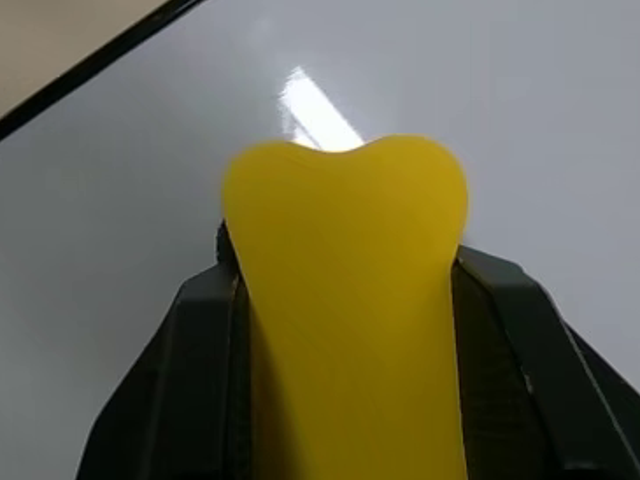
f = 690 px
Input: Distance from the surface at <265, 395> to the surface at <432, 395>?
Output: 2.1 cm
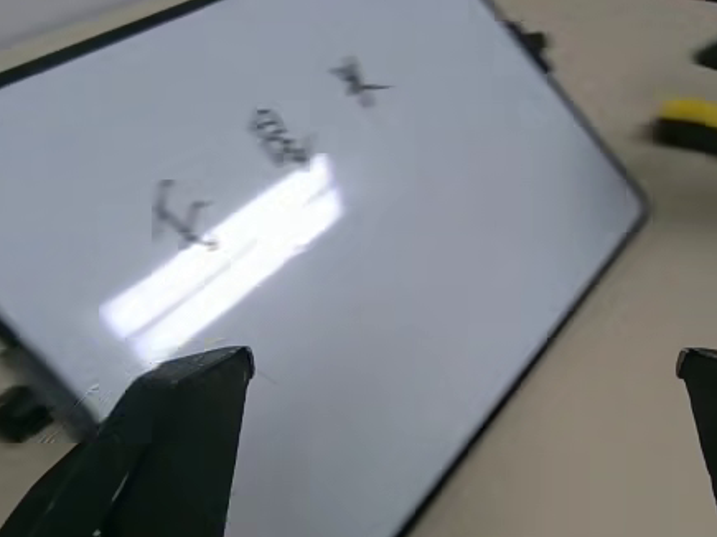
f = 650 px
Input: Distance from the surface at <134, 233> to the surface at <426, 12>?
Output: 18.2 cm
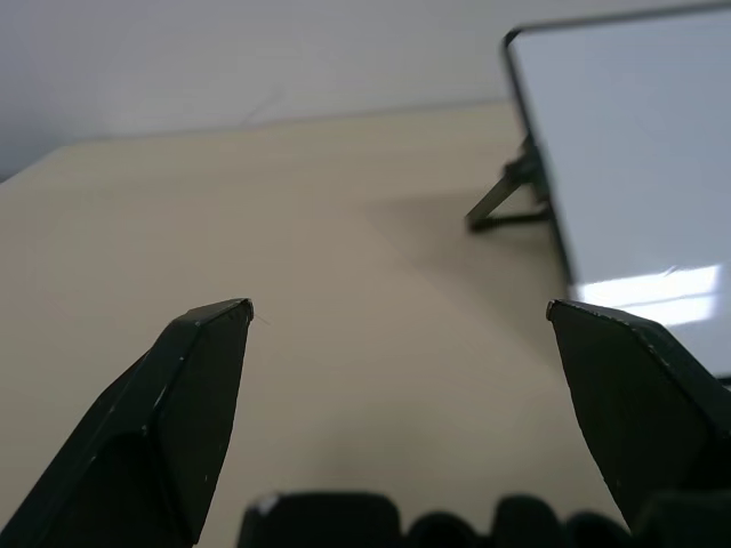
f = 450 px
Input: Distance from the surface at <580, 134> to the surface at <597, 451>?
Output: 18.6 cm
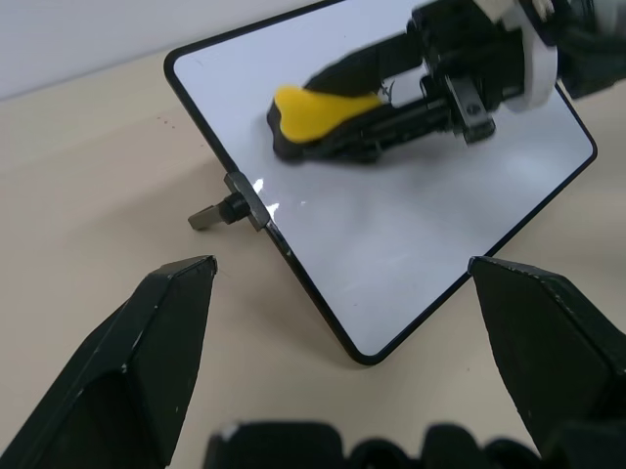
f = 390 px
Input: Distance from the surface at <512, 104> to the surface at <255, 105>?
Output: 13.5 cm
